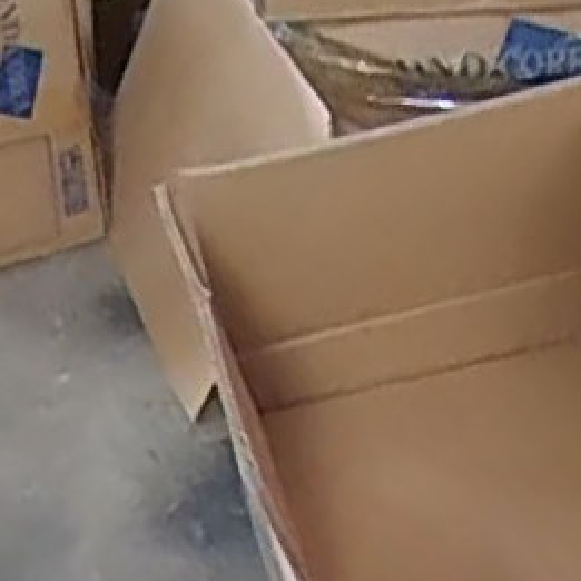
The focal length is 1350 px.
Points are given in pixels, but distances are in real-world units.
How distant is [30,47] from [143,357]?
24.9cm

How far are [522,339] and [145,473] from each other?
0.942 ft

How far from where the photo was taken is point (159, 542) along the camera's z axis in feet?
3.030

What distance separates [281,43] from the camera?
0.956 metres

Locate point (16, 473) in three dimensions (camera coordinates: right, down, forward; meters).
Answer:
(-0.196, 0.131, 0.958)

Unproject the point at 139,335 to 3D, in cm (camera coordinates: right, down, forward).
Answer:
(-12.2, 3.6, 108.3)

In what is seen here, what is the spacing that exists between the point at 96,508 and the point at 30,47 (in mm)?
343

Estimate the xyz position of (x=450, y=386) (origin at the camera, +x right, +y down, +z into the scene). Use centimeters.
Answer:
(10.6, 6.3, 88.4)

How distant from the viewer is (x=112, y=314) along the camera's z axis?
1.103 m

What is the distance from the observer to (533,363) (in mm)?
900

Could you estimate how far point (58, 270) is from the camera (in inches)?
44.90

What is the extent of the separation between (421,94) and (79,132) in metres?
0.283

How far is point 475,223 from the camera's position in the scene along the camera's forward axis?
885 mm

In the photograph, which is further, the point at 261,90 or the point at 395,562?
the point at 261,90

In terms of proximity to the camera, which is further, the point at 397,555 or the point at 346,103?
the point at 346,103

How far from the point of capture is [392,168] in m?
0.867

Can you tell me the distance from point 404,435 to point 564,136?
206 mm

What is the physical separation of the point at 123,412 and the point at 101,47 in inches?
17.22

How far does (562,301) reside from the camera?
90.1cm

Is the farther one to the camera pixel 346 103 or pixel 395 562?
pixel 346 103

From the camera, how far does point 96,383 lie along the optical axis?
104.5 centimetres
